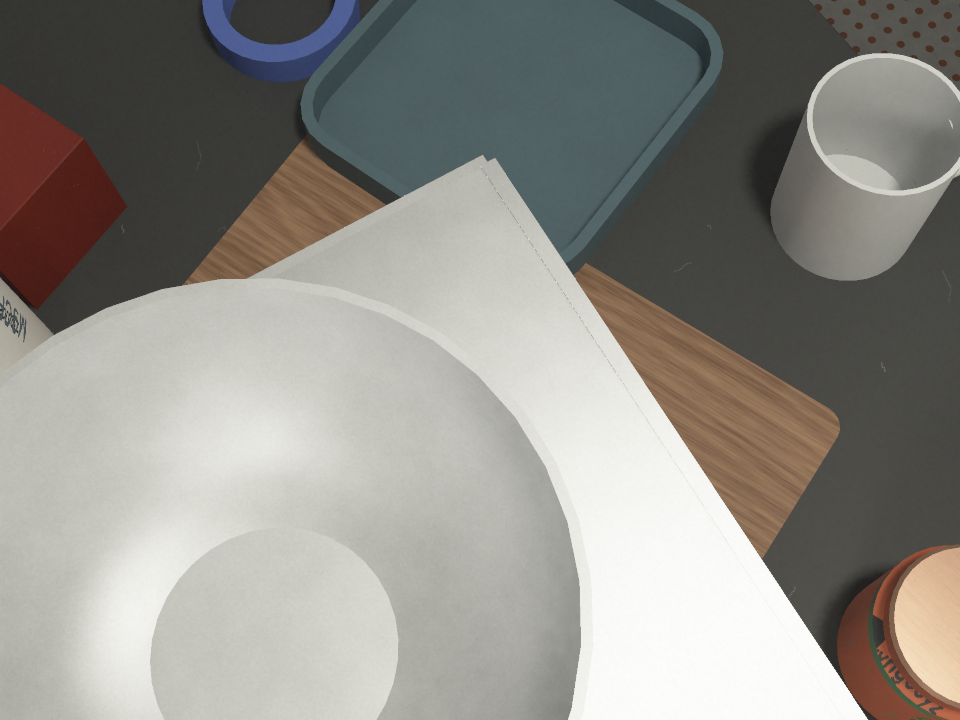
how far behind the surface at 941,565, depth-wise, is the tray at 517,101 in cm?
Taking the surface at 941,565 as the reference, the tray at 517,101 is farther away by 21.4 cm.
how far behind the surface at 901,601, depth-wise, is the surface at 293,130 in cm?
Taking the surface at 901,601 as the reference, the surface at 293,130 is farther away by 22.2 cm.
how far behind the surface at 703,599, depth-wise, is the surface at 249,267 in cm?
Taking the surface at 703,599 as the reference, the surface at 249,267 is farther away by 41.9 cm.
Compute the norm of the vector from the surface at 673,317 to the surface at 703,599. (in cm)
As the crow flies, the surface at 673,317 to the surface at 703,599 is 41.2 cm.
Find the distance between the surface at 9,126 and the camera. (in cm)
From the lens, the surface at 9,126 is about 74.9 cm away.
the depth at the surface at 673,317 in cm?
In camera coordinates, the surface at 673,317 has a depth of 78.6 cm.
